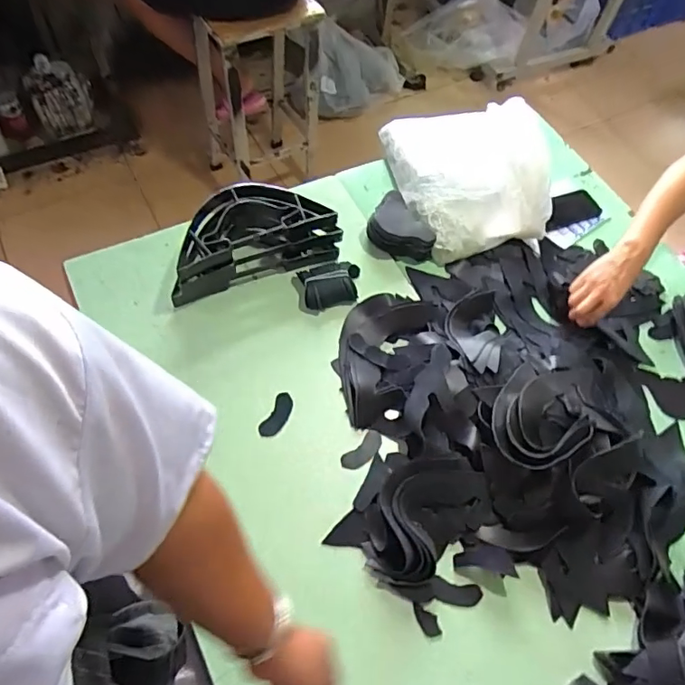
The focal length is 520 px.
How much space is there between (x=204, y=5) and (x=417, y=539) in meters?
1.346

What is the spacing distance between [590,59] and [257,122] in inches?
64.66

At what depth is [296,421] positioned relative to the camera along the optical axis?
30.87 inches

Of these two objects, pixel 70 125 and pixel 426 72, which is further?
pixel 426 72

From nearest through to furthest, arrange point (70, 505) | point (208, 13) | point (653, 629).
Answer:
point (70, 505)
point (653, 629)
point (208, 13)

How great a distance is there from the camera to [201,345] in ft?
2.665

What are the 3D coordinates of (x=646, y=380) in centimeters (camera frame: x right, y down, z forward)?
(52.7, 6.6, 89.9)

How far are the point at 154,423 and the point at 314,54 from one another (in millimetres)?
1419

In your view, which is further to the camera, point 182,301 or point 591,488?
point 182,301

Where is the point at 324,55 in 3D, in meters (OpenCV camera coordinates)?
(-0.067, -1.092, 1.974)

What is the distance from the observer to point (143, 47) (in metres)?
1.547

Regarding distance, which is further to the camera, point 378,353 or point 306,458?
point 378,353

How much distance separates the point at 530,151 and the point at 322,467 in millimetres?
889

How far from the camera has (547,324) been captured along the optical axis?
0.915 metres

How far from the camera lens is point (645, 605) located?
0.698m

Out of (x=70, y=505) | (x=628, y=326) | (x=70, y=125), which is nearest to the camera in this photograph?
(x=70, y=505)

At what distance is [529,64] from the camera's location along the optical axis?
2296 mm

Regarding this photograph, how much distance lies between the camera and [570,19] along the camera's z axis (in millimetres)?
2366

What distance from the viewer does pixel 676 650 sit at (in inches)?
25.00

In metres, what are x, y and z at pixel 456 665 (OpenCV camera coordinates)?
(0.144, 0.408, 0.656)

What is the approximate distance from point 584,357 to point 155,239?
741 mm

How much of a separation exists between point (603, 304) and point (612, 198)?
0.355m

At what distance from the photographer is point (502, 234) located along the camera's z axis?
0.978 meters
